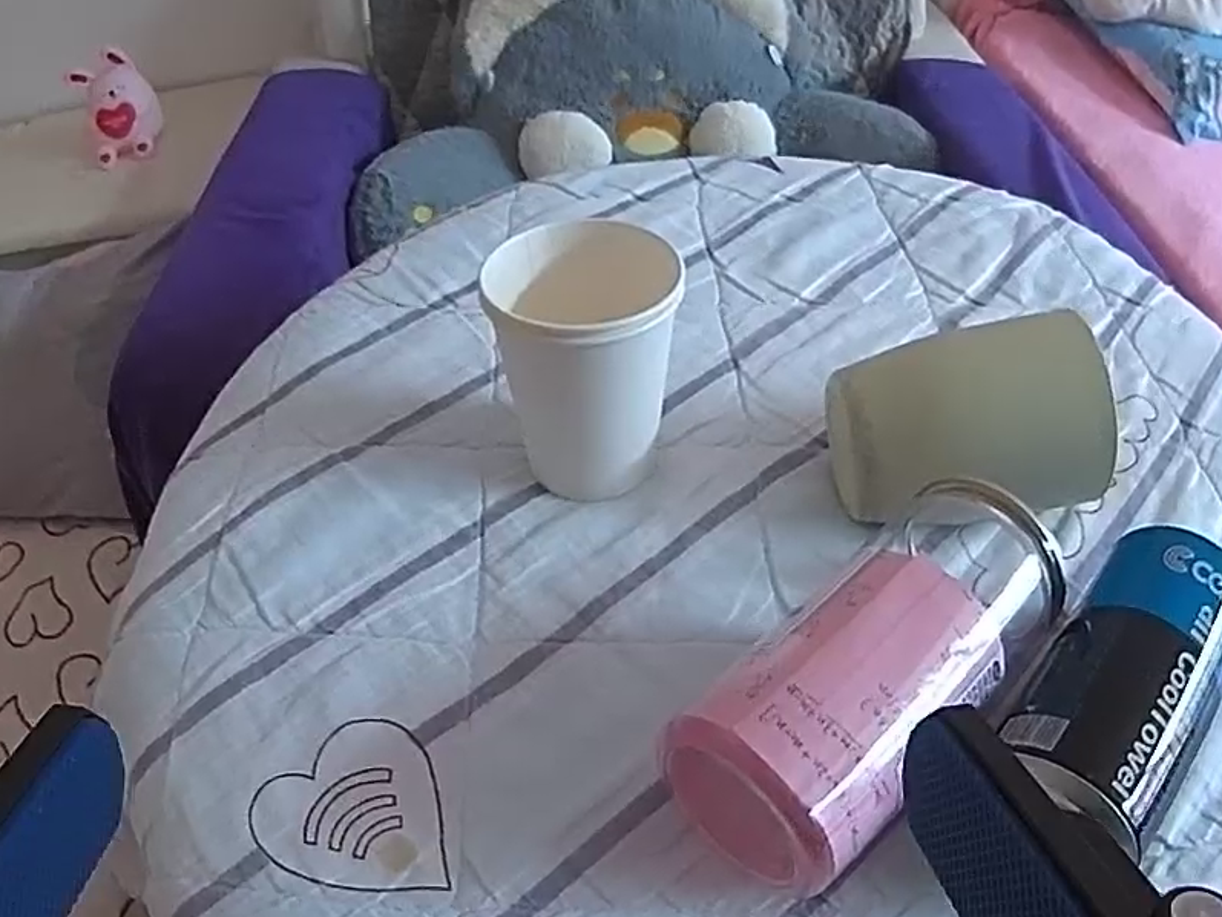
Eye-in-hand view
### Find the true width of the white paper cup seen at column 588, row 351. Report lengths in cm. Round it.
6

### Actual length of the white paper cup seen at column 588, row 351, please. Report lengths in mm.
106

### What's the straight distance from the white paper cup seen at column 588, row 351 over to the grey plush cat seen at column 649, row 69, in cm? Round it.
74

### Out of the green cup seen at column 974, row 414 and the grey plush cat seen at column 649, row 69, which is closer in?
green cup

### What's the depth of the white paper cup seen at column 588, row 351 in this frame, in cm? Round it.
32

